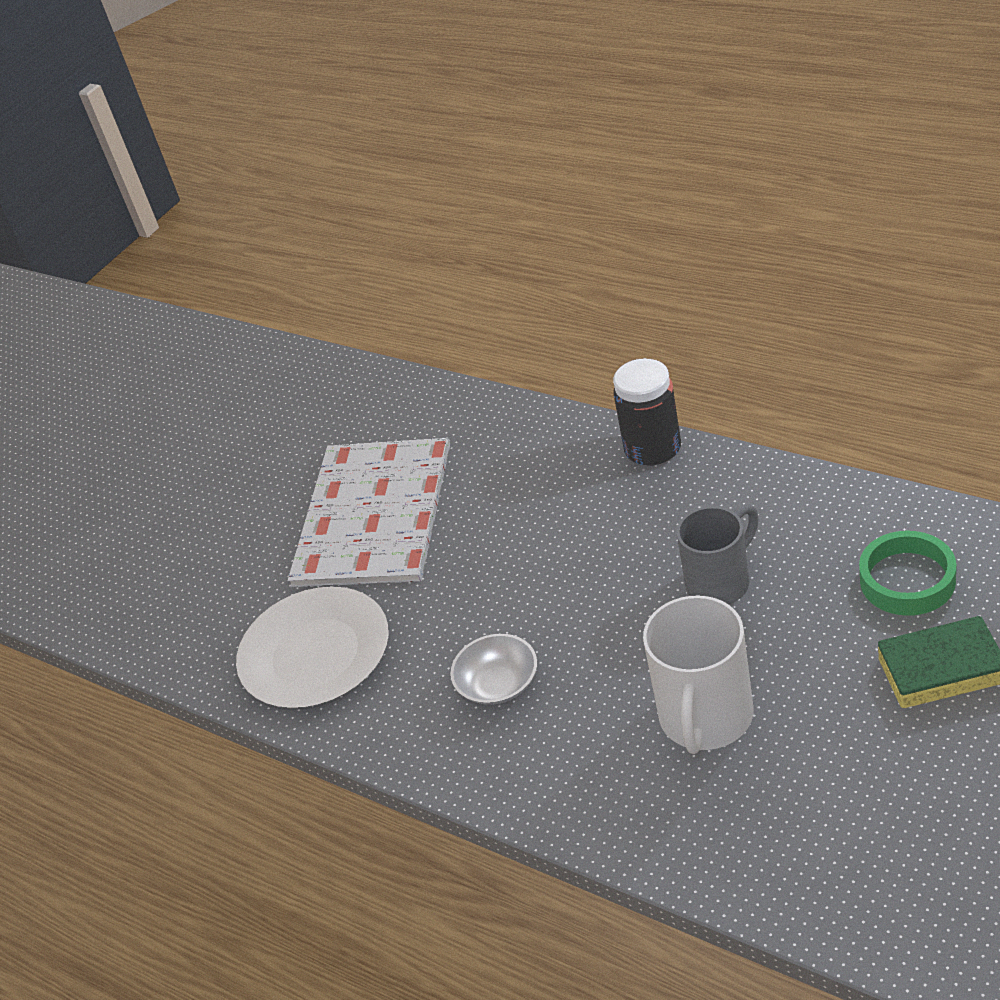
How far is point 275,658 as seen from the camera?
5.209ft

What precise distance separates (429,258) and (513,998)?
1834 mm

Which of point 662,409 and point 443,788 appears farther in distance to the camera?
point 662,409

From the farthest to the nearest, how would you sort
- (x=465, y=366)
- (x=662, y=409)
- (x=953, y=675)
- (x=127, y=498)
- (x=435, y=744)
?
1. (x=465, y=366)
2. (x=127, y=498)
3. (x=662, y=409)
4. (x=435, y=744)
5. (x=953, y=675)

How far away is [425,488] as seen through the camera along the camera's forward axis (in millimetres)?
1724

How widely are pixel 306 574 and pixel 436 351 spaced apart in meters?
1.544

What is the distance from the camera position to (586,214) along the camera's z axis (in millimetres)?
3413

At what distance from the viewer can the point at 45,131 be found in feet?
11.166

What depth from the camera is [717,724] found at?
4.519 feet

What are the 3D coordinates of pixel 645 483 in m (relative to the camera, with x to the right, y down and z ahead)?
(0.162, -0.018, 1.676)

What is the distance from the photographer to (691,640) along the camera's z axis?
4.683 ft

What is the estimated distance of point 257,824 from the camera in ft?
7.733

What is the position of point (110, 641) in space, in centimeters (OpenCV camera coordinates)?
(-43.0, 15.6, 166.1)

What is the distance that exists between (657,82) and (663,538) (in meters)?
2.439

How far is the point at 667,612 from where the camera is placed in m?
1.392

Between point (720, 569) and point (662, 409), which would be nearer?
point (720, 569)

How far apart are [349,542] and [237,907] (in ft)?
2.728
